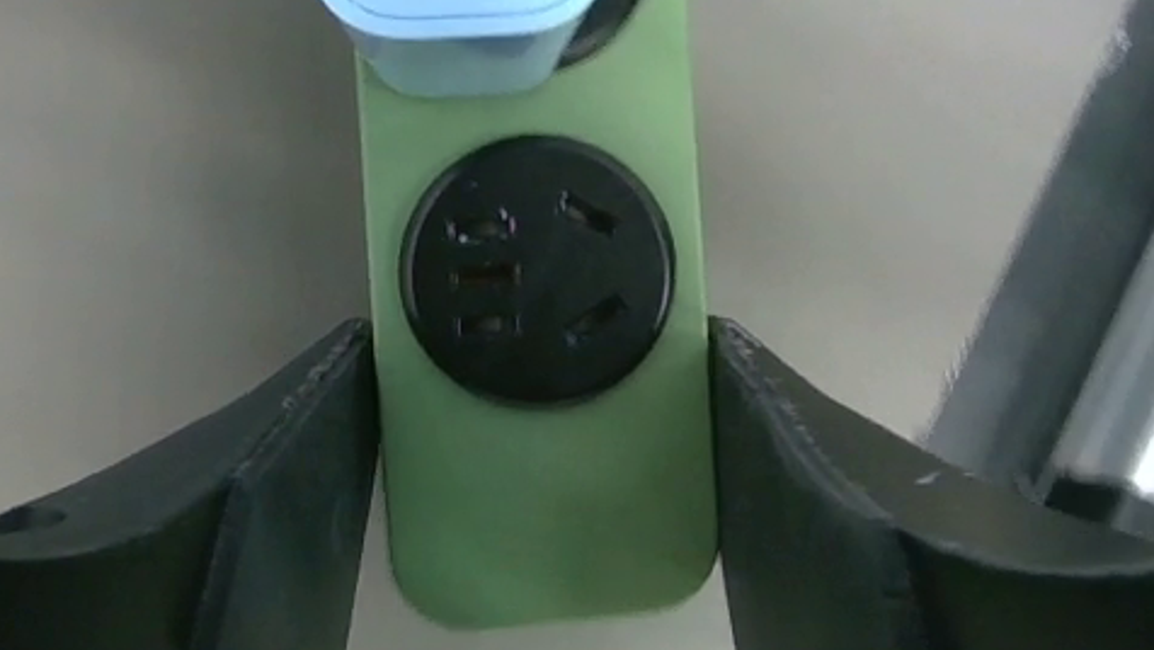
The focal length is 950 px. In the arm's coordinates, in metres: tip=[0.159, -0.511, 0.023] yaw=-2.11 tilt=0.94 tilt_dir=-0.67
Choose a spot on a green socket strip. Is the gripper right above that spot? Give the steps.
Green socket strip: at (570, 512)
Going straight down, the gripper lands at: (537, 344)
Offset right in the image ≈ 0.001 m
Offset up in the image ≈ -0.021 m
Image right, in the arm's axes = (cos(yaw), sin(yaw)) = (cos(-2.11), sin(-2.11)) = (-0.513, -0.858)
Image up, in the arm's axes = (-sin(yaw), cos(yaw)) = (0.858, -0.513)
Move = offset right × image right + offset up × image up = 0.001 × (-0.513, -0.858) + (-0.021) × (0.858, -0.513) = (-0.019, 0.010) m
Goal = tip + move = (0.159, -0.511) + (-0.019, 0.010) = (0.140, -0.501) m
Length of the move = √((-0.019)² + 0.010²) = 0.021 m
Lined up (within 0.02 m)? 0.021 ≥ 0.02, so no
